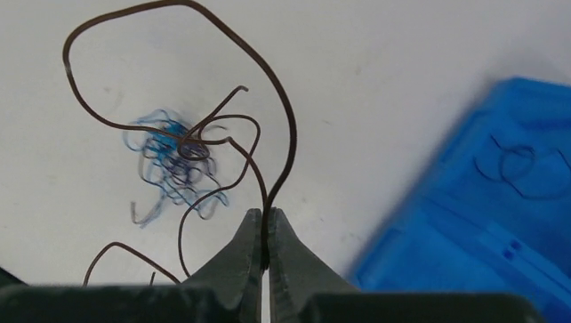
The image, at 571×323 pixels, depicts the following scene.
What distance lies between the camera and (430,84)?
1.470ft

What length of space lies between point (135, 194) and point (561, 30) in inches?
20.77

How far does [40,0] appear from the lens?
39.5 cm

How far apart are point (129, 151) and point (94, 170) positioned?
0.04 meters

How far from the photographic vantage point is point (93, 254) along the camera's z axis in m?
0.42

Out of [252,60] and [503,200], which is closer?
[252,60]

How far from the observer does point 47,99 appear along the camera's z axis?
40.5cm

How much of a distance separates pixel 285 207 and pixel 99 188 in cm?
21.1

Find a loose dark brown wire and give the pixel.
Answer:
(186,8)

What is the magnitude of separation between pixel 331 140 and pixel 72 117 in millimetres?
288

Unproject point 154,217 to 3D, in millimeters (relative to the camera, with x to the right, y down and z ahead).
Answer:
(-149, 63, 424)

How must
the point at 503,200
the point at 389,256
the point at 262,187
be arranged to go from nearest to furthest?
the point at 389,256 → the point at 262,187 → the point at 503,200

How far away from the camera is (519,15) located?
1.491 ft

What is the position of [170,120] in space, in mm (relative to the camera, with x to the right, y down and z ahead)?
(-129, -46, 420)

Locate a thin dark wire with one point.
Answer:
(527, 167)

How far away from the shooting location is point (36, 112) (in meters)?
0.41

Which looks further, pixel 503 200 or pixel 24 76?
pixel 503 200

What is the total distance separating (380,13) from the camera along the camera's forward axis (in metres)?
0.44

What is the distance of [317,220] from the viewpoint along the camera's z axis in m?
0.44
